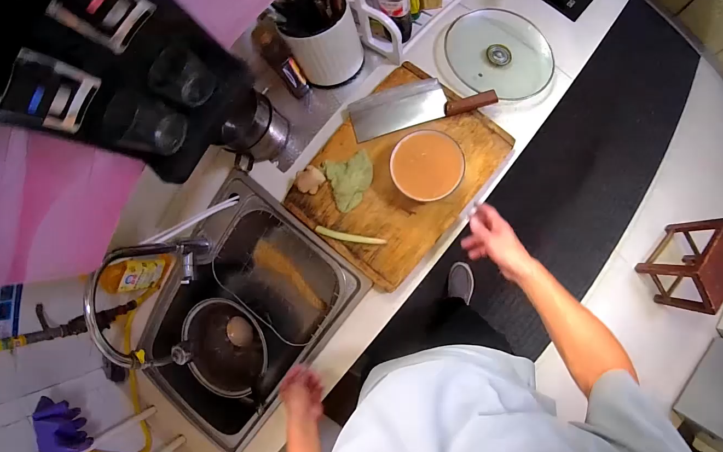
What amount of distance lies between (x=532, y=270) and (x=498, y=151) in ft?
0.983

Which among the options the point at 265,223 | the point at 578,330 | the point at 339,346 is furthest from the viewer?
the point at 265,223

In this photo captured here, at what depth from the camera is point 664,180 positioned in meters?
1.198

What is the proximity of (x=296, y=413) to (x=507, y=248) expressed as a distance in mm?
468

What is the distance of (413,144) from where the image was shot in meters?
0.638

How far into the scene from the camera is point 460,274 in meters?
1.407

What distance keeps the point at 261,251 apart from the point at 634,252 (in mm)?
1648

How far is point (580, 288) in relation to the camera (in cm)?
132.4

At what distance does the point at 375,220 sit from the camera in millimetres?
694

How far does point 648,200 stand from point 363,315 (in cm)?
156.2

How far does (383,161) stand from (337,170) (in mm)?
97

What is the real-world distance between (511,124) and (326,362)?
26.72 inches

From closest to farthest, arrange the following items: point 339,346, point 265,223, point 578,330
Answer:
point 578,330, point 339,346, point 265,223

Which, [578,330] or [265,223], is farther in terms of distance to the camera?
[265,223]

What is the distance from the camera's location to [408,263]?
2.228 ft

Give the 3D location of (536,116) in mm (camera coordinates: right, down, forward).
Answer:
(399, -266, 683)

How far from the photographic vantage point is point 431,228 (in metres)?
0.665

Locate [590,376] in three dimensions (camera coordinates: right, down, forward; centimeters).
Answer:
(31.8, 20.7, 35.6)

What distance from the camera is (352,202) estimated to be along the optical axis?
68.5 centimetres

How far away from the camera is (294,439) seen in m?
0.487

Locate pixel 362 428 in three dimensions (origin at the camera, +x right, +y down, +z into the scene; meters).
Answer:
(-0.004, 0.249, 0.362)

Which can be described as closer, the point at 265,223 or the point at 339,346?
the point at 339,346
